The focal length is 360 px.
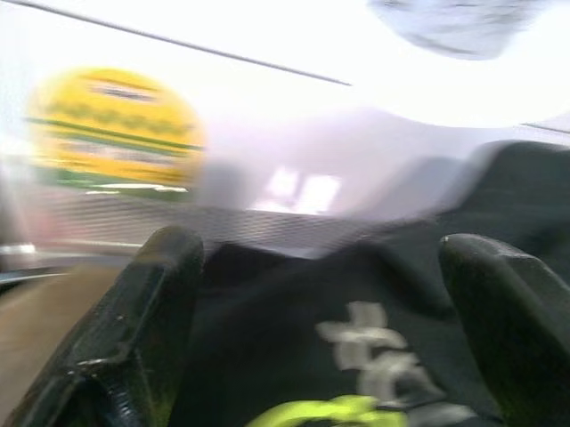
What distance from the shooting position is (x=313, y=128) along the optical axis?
240 millimetres

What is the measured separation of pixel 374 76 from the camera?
0.755 ft

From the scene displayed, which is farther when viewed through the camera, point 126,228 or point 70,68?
point 126,228

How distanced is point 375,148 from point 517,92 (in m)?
0.132

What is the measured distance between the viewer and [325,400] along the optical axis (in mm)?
161

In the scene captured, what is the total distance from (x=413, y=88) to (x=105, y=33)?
19.0 centimetres

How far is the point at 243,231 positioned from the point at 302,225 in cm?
5.1

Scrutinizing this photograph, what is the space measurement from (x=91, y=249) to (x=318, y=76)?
224 mm

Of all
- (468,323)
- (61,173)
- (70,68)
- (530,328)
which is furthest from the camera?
(61,173)

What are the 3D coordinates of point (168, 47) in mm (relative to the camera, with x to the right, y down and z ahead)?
(-63, -86, 189)

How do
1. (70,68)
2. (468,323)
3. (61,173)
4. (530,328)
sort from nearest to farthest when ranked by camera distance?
(530,328) → (468,323) → (70,68) → (61,173)

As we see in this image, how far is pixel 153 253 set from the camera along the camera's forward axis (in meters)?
0.078

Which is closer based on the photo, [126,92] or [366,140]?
[126,92]

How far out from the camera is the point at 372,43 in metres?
0.225

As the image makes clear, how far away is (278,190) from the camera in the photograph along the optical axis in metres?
0.273

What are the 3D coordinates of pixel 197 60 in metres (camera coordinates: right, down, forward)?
(-0.050, -0.082, 0.196)

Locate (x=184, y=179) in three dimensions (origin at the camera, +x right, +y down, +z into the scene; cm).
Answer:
(-7.1, -2.3, 24.7)

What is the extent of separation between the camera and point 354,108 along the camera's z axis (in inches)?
9.32

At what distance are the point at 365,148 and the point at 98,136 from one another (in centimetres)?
17.5

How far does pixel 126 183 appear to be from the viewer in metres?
0.243

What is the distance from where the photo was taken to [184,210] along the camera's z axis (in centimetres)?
27.0

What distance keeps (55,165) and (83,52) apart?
8.1 cm

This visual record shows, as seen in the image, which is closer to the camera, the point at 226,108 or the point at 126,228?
the point at 226,108
